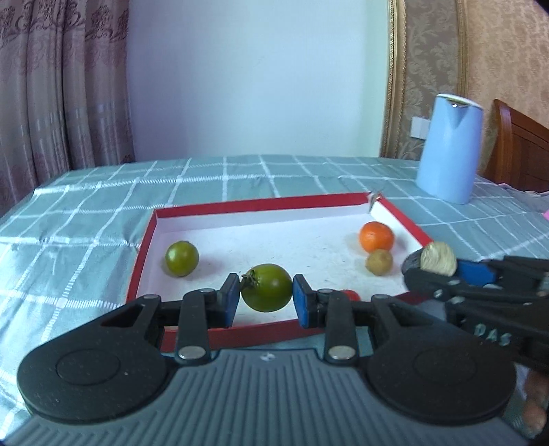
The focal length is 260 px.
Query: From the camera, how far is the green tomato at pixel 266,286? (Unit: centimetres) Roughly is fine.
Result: approx. 15 centimeters
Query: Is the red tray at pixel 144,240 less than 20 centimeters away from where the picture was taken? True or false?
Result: false
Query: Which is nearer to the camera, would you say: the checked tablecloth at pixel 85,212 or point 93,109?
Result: the checked tablecloth at pixel 85,212
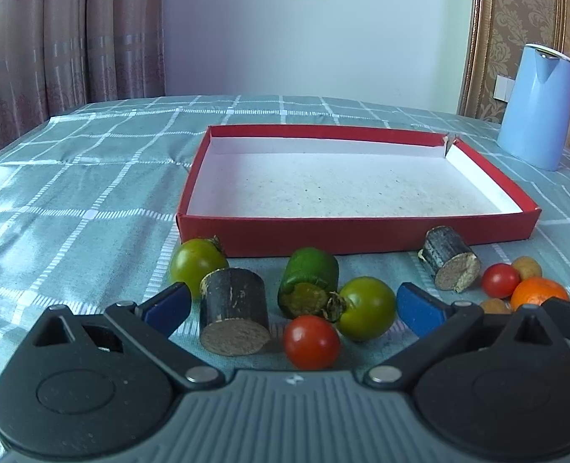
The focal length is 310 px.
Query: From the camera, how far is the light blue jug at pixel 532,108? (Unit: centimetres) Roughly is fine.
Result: approx. 40 centimeters
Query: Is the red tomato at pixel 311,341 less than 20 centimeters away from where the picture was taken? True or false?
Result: true
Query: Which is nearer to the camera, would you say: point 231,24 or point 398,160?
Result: point 398,160
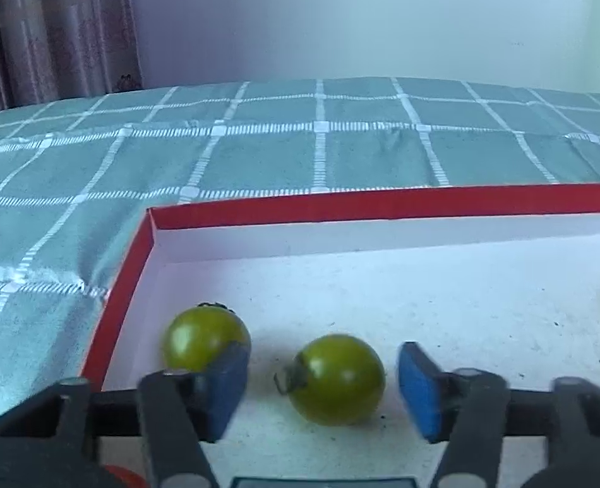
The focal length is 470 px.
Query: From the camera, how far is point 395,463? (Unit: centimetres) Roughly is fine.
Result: approx. 15 centimeters
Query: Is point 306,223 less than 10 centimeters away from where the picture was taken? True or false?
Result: false
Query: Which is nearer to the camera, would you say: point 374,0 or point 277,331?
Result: point 277,331
